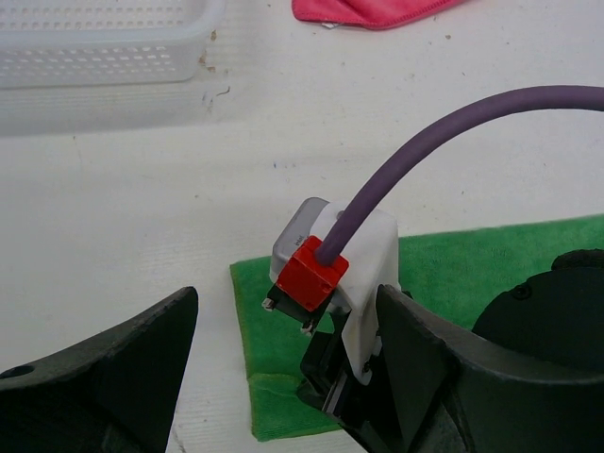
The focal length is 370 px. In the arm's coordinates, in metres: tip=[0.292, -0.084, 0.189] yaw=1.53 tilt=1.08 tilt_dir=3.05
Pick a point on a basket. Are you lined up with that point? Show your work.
Basket: pixel (55, 41)
Where the gripper would land if lowered vertically: (287, 290)
Gap right in the picture ~ -0.157 m
Gap up in the picture ~ 0.170 m
Picture right, in the arm's axes = (cos(yaw), sin(yaw)) = (cos(1.53), sin(1.53)) = (0.041, 0.999)
Picture up, in the arm's axes = (-sin(yaw), cos(yaw)) = (-0.999, 0.041)
Move = gap right * picture right + gap up * picture up = -0.157 * (0.041, 0.999) + 0.170 * (-0.999, 0.041) = (-0.176, -0.150) m
New position = tip + move = (0.292, -0.084) + (-0.176, -0.150) = (0.116, -0.234) m
Length of the move = sqrt((-0.176)**2 + (-0.150)**2) = 0.231 m
Lined up (within 0.02 m)? 0.231 >= 0.02, so no
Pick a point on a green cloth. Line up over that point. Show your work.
Green cloth: pixel (454, 273)
Where the gripper would land if lowered vertically: (287, 290)
Gap right in the picture ~ 0.164 m
Gap up in the picture ~ 0.029 m
Picture right, in the arm's axes = (cos(yaw), sin(yaw)) = (cos(1.53), sin(1.53)) = (0.041, 0.999)
Picture up, in the arm's axes = (-sin(yaw), cos(yaw)) = (-0.999, 0.041)
Move = gap right * picture right + gap up * picture up = 0.164 * (0.041, 0.999) + 0.029 * (-0.999, 0.041) = (-0.022, 0.165) m
New position = tip + move = (0.292, -0.084) + (-0.022, 0.165) = (0.270, 0.081) m
Length of the move = sqrt((-0.022)**2 + 0.165**2) = 0.166 m
Lined up before the move (within 0.02 m)? 0.166 >= 0.02, so no
